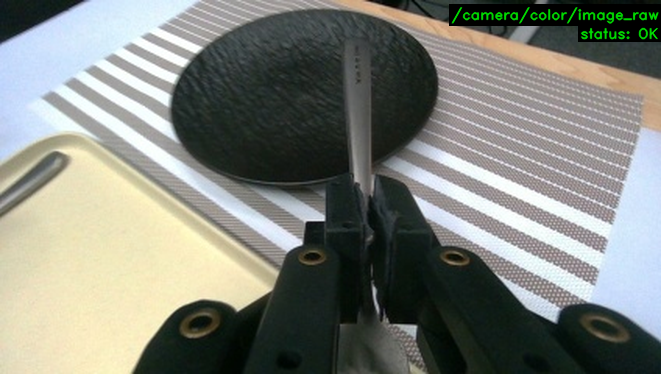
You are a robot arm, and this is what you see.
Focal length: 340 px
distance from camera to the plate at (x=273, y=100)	27.6 centimeters
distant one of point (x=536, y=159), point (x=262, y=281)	point (x=536, y=159)
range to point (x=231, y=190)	23.8 centimeters
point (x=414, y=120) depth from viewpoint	23.4 centimeters
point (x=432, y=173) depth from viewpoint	23.4 centimeters
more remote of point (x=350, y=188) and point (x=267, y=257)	point (x=267, y=257)
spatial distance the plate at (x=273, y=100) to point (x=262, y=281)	15.0 centimeters
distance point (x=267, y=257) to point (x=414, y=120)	13.4 centimeters
